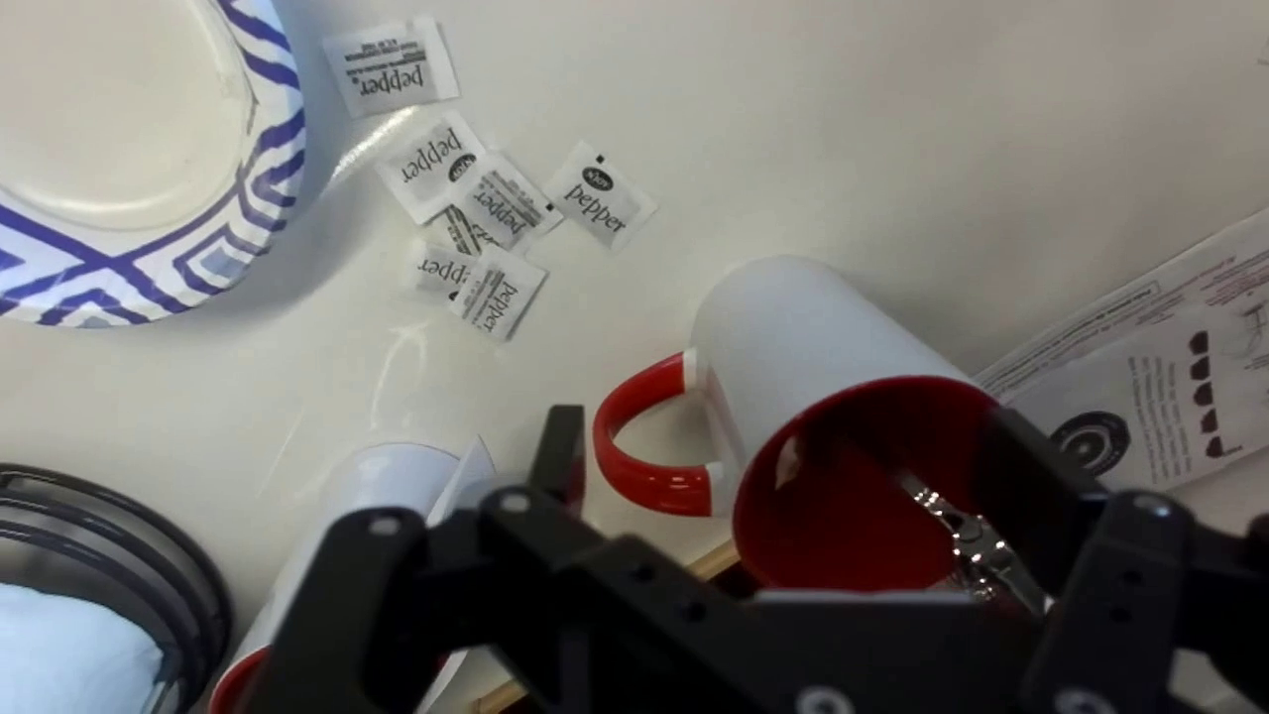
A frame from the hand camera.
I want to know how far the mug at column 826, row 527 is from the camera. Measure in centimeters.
Approximately 24 cm

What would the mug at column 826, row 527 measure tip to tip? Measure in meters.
Approximately 0.12 m

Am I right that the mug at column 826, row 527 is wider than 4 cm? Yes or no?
Yes

